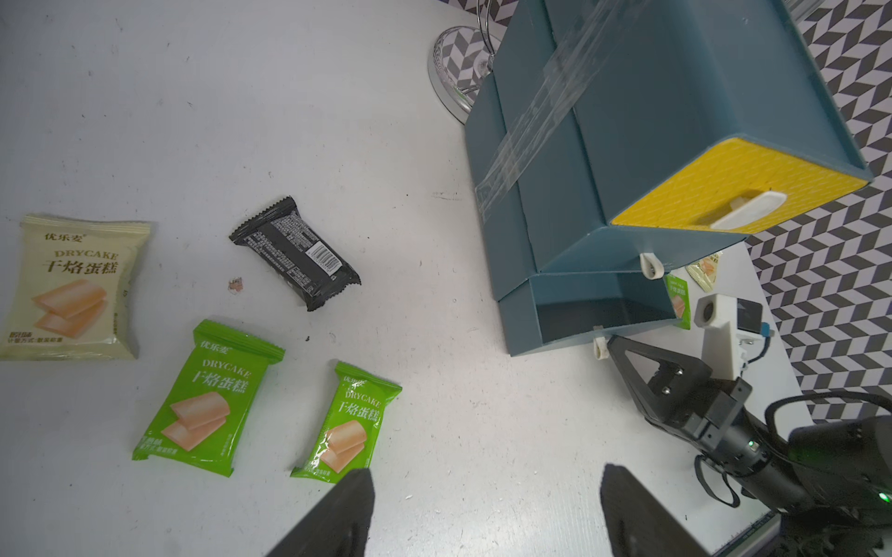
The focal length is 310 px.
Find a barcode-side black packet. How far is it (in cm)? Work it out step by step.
Position in the image: (295, 253)
Edges: (257, 213), (330, 298)
Size in the image = sqrt((330 - 257)^2 + (298 - 213)^2) = 112 px
Actual size: about 8.7 cm
Distance = focal length * actual size / size in the image = 310 * 8.7 / 112 = 24.1 cm
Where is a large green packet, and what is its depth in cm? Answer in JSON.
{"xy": [207, 399], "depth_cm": 20.3}
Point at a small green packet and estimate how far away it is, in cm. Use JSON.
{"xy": [346, 423], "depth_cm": 23.2}
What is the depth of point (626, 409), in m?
0.366
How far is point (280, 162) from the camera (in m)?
0.284
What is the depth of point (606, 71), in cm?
18.8
